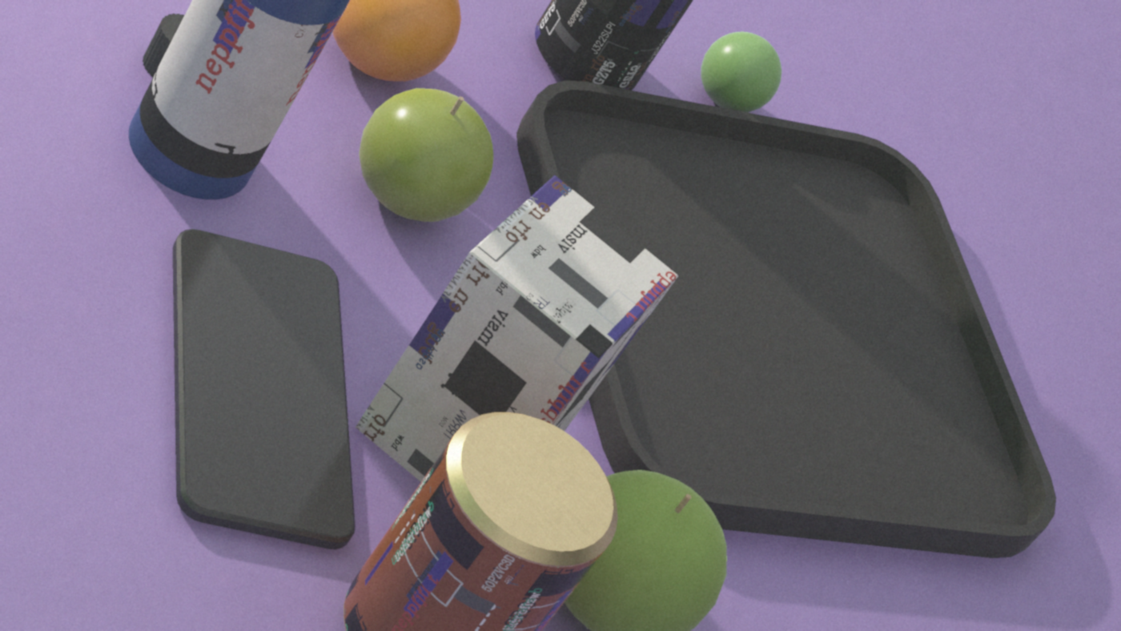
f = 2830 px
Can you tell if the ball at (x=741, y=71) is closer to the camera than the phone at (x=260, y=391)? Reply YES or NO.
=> NO
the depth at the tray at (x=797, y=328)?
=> 4.6 feet
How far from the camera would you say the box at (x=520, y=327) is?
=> 3.8 feet
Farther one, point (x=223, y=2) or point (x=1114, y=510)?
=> Point (x=1114, y=510)
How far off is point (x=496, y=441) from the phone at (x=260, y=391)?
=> 0.5 feet
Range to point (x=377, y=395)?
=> 4.0 feet
